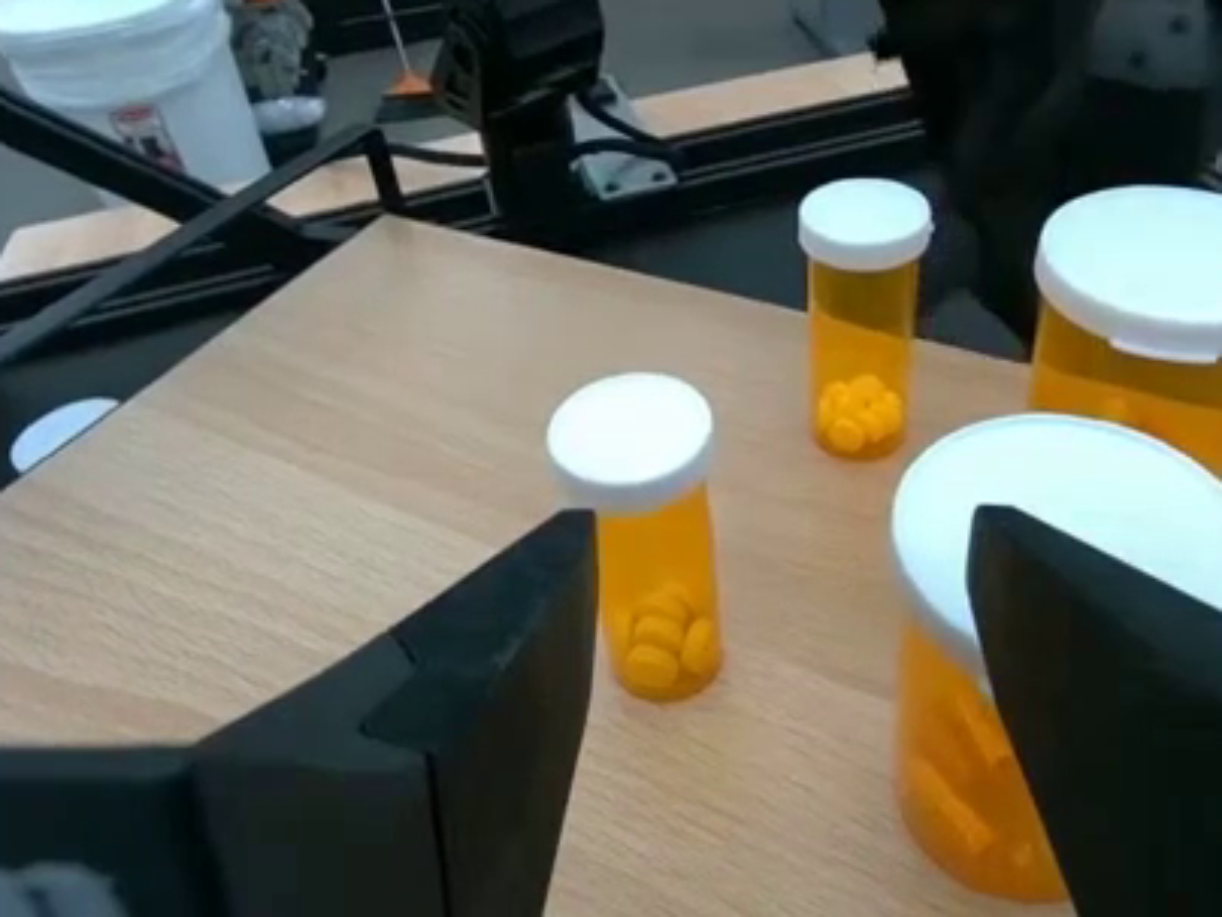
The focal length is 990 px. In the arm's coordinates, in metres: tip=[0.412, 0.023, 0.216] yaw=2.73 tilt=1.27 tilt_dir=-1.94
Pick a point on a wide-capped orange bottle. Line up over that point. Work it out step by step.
Wide-capped orange bottle: pixel (1078, 485)
Spot straight below the gripper: (810, 877)
Error right in the picture ≈ 0.040 m
Error up in the picture ≈ 0.020 m
Picture right, in the arm's axes = (cos(yaw), sin(yaw)) = (cos(2.73), sin(2.73)) = (-0.916, 0.400)
Picture up, in the arm's axes = (-sin(yaw), cos(yaw)) = (-0.400, -0.916)
Move = error right · picture right + error up · picture up = 0.040 · (-0.916, 0.400) + 0.020 · (-0.400, -0.916) = (-0.045, -0.002) m
New position = tip + move = (0.412, 0.023) + (-0.045, -0.002) = (0.367, 0.021) m
Length of the move = √((-0.045)² + (-0.002)²) = 0.045 m
Lined up to begin with (within 0.02 m)? 0.045 ≥ 0.02, so no
